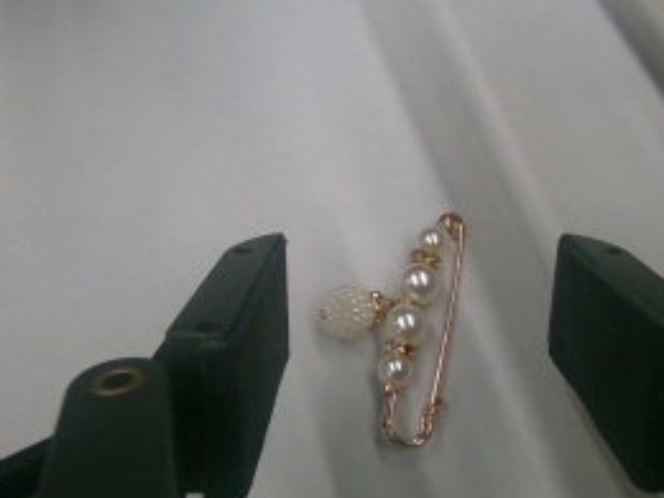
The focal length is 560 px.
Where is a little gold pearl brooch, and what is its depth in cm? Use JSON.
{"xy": [356, 310], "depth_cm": 13.0}
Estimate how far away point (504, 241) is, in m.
0.141
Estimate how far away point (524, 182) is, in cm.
14.8
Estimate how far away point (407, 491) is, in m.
0.116
